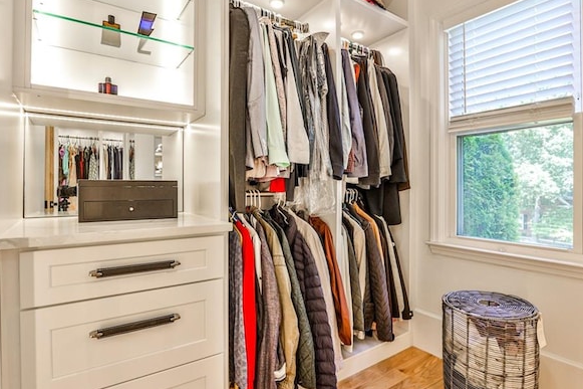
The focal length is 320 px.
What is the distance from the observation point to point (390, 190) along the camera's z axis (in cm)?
203

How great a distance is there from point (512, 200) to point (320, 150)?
3.49 feet

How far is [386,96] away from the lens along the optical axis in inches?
75.6

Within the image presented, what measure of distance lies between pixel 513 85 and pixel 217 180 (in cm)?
156

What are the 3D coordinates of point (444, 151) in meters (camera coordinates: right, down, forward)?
(0.92, -0.26, 1.94)

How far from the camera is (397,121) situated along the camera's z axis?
195cm

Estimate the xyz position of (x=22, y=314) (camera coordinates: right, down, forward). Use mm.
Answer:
(-717, 319, 862)

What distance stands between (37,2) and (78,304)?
1.02m

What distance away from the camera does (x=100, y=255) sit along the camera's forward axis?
0.96m

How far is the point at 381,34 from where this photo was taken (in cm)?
211

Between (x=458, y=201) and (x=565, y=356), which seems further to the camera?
(x=458, y=201)

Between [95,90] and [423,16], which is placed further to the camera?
[423,16]

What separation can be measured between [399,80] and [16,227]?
208 cm

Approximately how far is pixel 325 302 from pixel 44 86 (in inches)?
51.8

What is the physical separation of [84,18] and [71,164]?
606 millimetres

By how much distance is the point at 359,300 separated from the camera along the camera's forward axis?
167 cm

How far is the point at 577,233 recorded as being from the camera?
1.43 m

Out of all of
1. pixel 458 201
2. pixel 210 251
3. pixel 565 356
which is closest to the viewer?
pixel 210 251

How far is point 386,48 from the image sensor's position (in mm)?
2149

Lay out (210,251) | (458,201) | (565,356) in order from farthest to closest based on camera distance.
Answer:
(458,201) → (565,356) → (210,251)

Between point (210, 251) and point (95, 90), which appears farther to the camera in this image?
point (95, 90)

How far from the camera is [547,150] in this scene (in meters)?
1.55

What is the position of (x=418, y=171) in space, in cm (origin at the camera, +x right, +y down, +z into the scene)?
(81, -15, 203)
